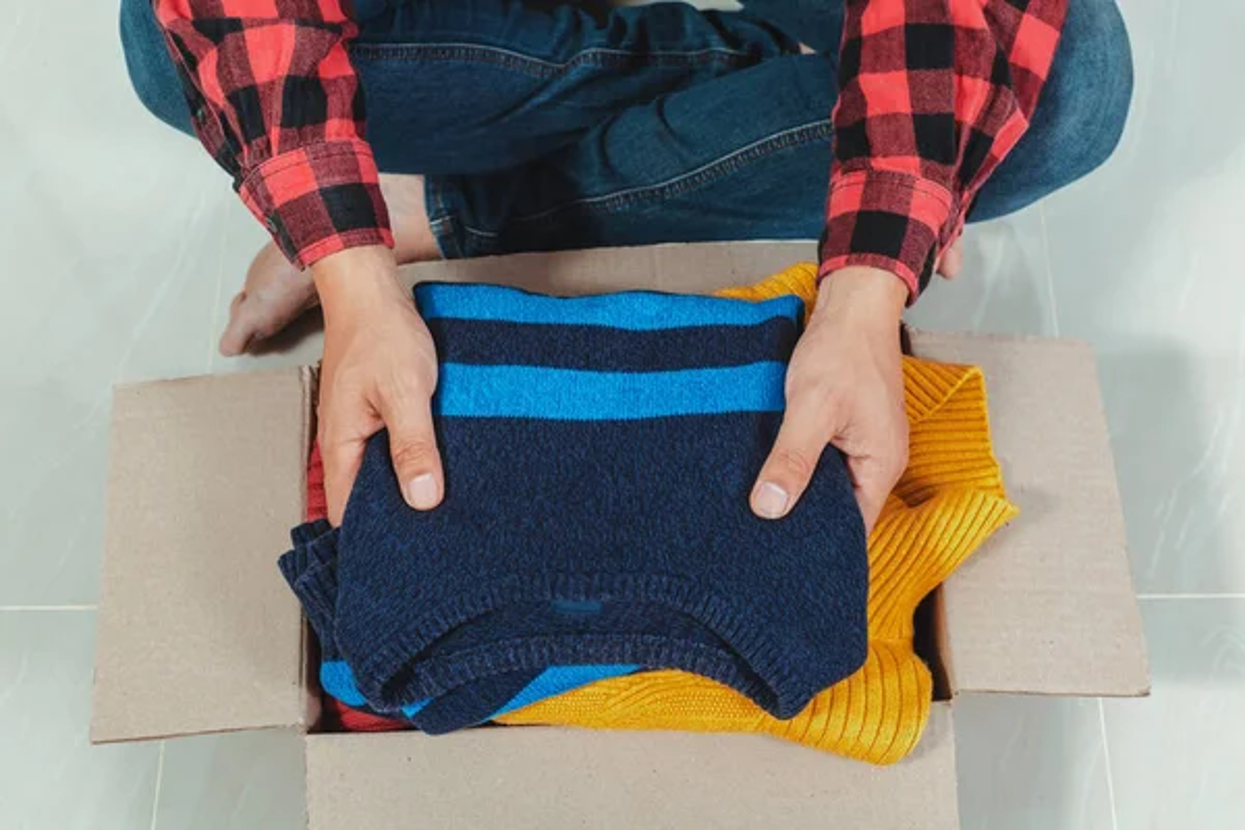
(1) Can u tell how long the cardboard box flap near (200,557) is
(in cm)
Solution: Approximately 22.6 centimetres.
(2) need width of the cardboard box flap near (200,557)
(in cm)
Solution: Approximately 10.9 centimetres.
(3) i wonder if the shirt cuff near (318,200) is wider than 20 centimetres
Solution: No.
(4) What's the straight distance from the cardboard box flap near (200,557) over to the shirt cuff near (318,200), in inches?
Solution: Approximately 9.7 inches.
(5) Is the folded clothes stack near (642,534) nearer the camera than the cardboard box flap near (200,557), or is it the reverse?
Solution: The folded clothes stack.
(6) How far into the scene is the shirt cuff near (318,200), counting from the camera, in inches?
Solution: Approximately 41.8 inches.
